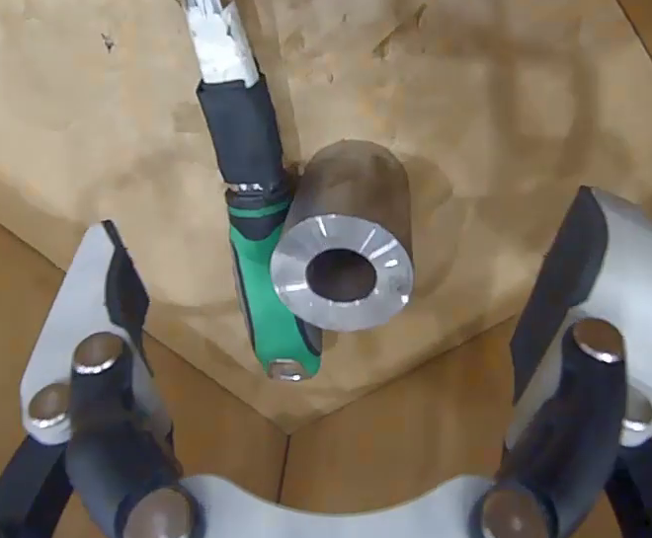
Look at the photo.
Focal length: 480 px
Q: How far into the scene is the cylinder at (351, 233), counting from the camera in centimeters? Round it. Say it as you would aloud.
A: Fourteen centimetres
Q: The ratchet wrench at (212, 35): less than 5.4 centimetres from camera?
A: No
Q: What distance separates the point at (240, 114) from the camera in centimeters? Round it. Say it as you would aloud.
A: Fifteen centimetres
Q: Is the distance from the camera to the point at (28, 288) greater than the distance to the point at (411, 108)?
A: Yes
